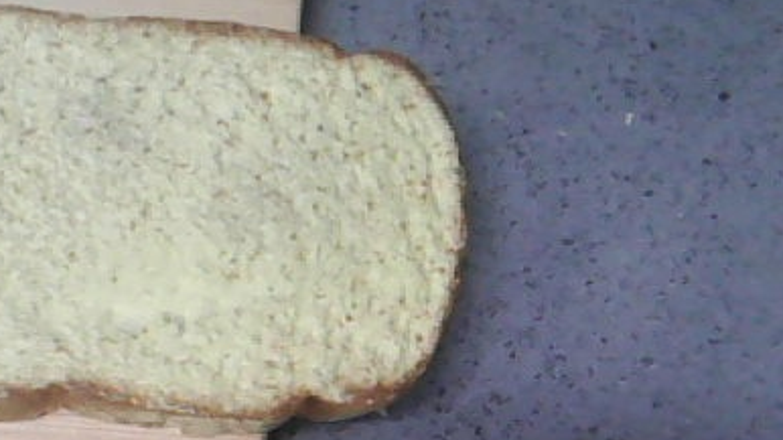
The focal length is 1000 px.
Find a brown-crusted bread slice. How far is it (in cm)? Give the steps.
Location: (191, 226)
Edges: (157, 423), (195, 23)
Size in the image = sqrt((195 - 157)^2 + (423 - 23)^2) = 402 px
Real size ≈ 11.1 cm
Distance = focal length * real size / size in the image = 1000 * 11.1 / 402 = 27.6 cm
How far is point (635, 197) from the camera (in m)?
0.301
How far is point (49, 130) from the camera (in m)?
0.264
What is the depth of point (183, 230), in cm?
25.6
